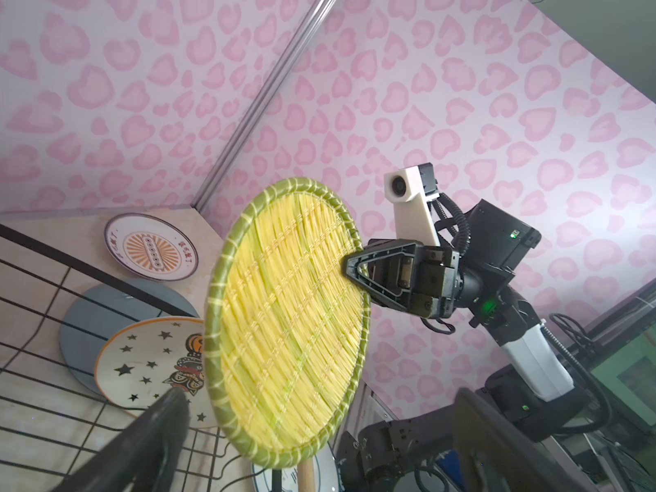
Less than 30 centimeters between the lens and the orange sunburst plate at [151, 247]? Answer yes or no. no
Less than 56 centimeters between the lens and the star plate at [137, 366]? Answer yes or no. yes
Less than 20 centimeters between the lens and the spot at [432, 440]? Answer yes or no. no
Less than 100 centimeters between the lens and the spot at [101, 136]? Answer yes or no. yes
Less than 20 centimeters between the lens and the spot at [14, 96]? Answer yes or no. no
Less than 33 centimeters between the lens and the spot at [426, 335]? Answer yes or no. no
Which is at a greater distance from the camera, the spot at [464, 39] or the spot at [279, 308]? spot at [464, 39]
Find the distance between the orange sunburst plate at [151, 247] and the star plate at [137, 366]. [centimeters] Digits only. 34.2
